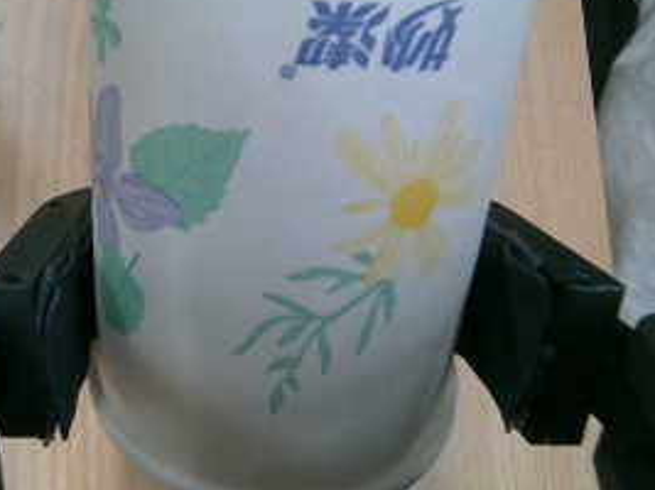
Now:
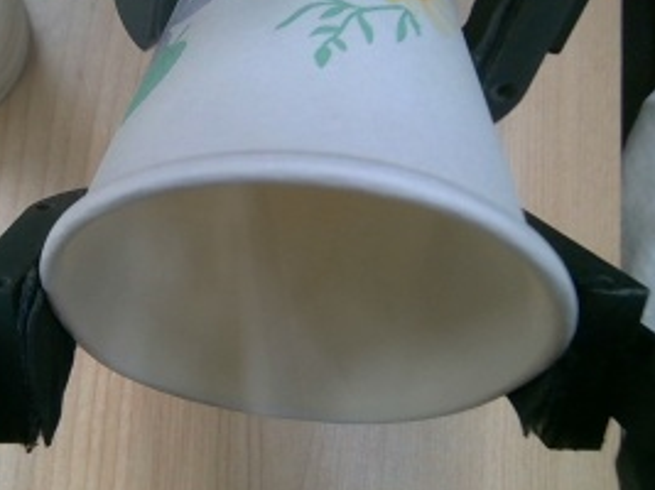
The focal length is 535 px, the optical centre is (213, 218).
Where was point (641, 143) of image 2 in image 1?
[614, 110]
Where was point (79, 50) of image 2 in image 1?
out of view
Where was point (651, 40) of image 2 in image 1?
out of view
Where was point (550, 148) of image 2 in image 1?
[522, 127]
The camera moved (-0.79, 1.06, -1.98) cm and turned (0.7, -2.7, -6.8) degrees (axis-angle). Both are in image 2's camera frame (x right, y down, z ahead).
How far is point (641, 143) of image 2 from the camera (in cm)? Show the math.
Same point in image 1: (614, 110)
Lens distortion: small
With the camera's turn undone = (614, 110) rotated by (-0.7, 2.7, 6.8) degrees = (664, 164)
Shift in x = 664 - 641 = 23 px
Pixels from centre = 664 - 213 = 451 px
Depth = (focal length · move right - pixels from centre · move ahead) / shift = (535 · (-0.79) - 451 · (-1.98)) / 23 = (-422.65 - (-892.98)) / 23 = 470.33 / 23 = 20.4 cm
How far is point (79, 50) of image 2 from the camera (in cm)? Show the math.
Same point in image 1: out of view, so can't triangulate
Depth ≈ 18.2 cm
